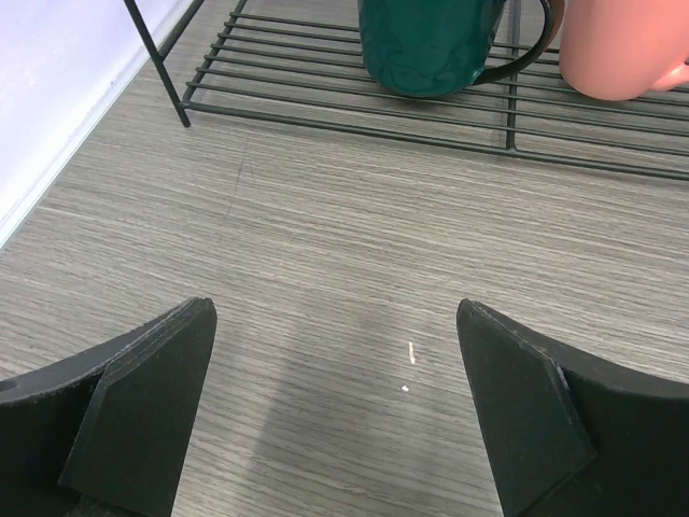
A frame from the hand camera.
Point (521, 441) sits 10.5 cm from the camera.
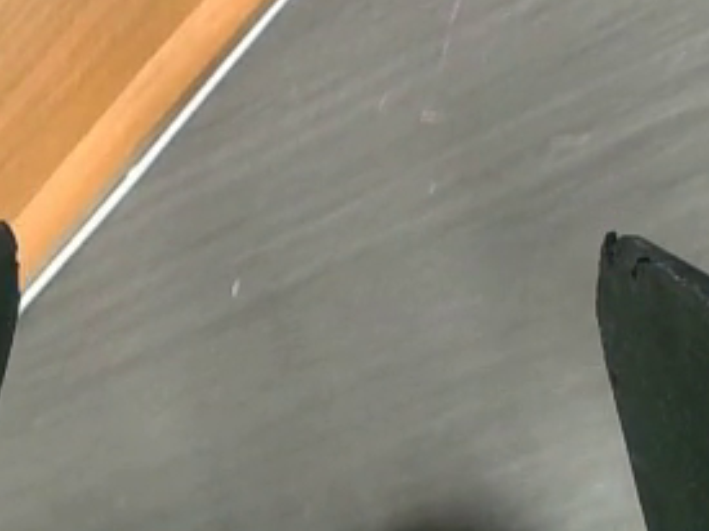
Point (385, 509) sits 34.7 cm from the camera.
